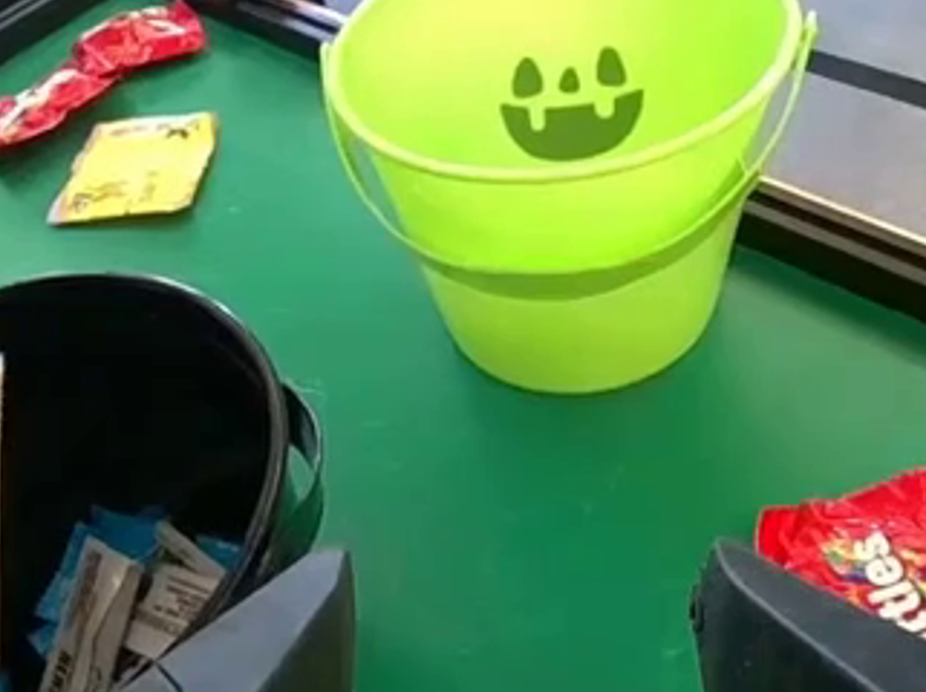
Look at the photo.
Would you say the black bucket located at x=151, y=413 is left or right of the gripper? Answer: Left
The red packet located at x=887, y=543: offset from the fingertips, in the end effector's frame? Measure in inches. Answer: Right 4.9 in, then down 3.2 in, then forward 6.4 in
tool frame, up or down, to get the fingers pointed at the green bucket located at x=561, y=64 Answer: Up
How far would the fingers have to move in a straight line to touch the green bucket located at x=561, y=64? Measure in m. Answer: 0.312 m
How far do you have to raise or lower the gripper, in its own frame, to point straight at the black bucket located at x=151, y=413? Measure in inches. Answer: Down 1.7 in
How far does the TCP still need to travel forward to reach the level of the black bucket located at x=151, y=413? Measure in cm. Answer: 18.0 cm
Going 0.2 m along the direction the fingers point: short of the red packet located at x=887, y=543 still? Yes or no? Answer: No
